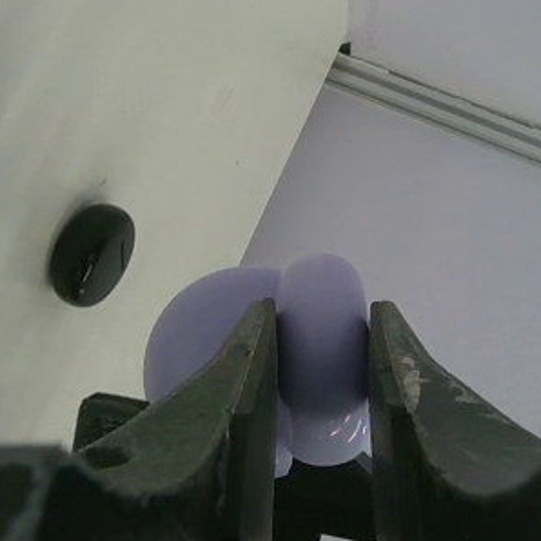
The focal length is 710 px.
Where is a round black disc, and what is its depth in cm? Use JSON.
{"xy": [91, 253], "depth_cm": 30.7}
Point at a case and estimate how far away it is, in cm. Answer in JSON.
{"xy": [320, 354], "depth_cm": 13.6}
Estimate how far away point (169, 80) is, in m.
0.357
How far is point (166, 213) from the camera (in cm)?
43.4
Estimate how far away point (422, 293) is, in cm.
77.6
